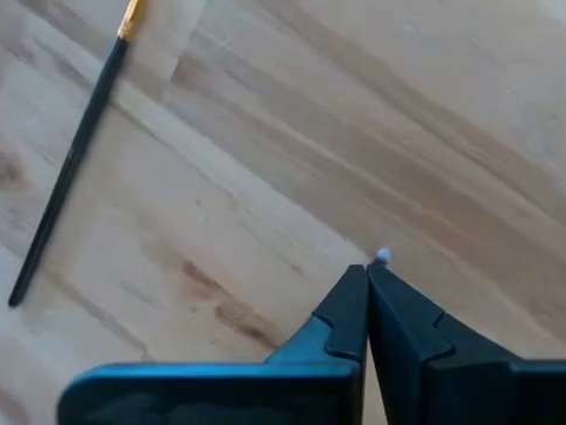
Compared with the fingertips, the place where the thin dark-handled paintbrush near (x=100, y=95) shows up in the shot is higher.
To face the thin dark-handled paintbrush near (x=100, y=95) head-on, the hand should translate 97 mm to the left and 47 mm up.
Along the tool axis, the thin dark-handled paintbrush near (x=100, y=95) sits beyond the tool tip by 49 mm.
